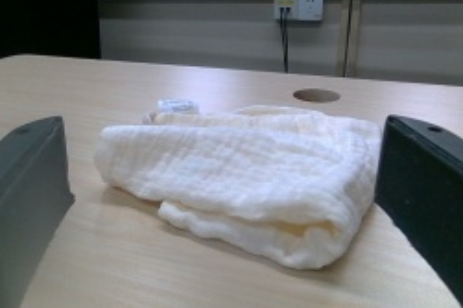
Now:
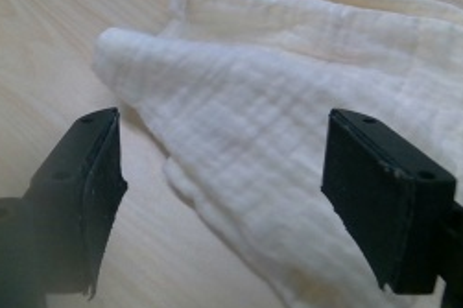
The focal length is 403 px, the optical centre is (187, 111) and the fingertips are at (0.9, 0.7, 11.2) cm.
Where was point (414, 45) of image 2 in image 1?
[296, 128]
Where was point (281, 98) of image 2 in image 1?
[233, 142]
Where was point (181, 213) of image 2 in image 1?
[181, 242]
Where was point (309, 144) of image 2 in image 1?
[258, 162]
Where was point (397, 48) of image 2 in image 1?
[287, 136]
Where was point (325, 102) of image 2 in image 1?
[259, 138]
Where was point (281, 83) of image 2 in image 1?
[230, 134]
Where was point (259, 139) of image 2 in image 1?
[226, 166]
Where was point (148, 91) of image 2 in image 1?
[139, 163]
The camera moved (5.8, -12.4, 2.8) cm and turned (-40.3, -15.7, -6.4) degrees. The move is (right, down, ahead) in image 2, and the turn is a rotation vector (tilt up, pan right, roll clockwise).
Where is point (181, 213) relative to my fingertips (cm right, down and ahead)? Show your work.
Same point in image 1: (181, 242)
Lens distortion: small
With the camera's turn undone = (181, 242) rotated by (40.3, 15.7, 6.4) degrees = (302, -51)
Disparity in y = -51 - 213 = -264 px
Pixels from centre = -51 - 111 = -162 px
Depth = (focal length * move down - pixels from centre * move ahead) / disparity = (403 * (-12.4) - (-162) * 2.8) / (-264) = (-4997.2 - (-453.6)) / (-264) = -4543.6 / (-264) = 17.2 cm
Right of the camera = (x - centre x) * depth / focal length = (181 - 187) * 17.2 / 403 = -0.3 cm
Down from the camera = (y - centre y) * depth / focal length = (213 - 111) * 17.2 / 403 = 4.4 cm
From the fingertips = (right, down, depth) - fingertips = (-0.3, 4.4, 17.2) - (0.9, 0.7, 11.2) = (-1.2, 3.7, 6.0) cm
Would the fingertips close on that exact spot? no
